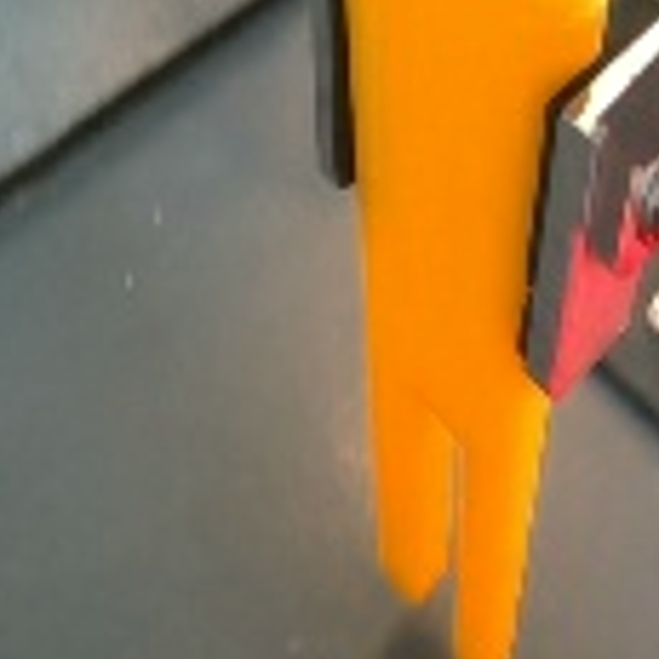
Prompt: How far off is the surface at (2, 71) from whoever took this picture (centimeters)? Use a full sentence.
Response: The surface at (2, 71) is at a depth of 33.4 centimeters.

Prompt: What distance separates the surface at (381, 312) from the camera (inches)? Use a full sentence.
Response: The surface at (381, 312) is at a depth of 6.8 inches.

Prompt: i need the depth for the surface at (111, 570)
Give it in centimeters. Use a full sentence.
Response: The distance from the camera to the surface at (111, 570) is 26.3 centimeters.

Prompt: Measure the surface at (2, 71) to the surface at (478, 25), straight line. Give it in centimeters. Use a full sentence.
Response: The straight-line distance between the surface at (2, 71) and the surface at (478, 25) is 25.7 centimeters.

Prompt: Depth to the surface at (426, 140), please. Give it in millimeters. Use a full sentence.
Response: Measured from the camera, the surface at (426, 140) is 139 millimeters away.

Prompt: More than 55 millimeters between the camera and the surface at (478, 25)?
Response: yep

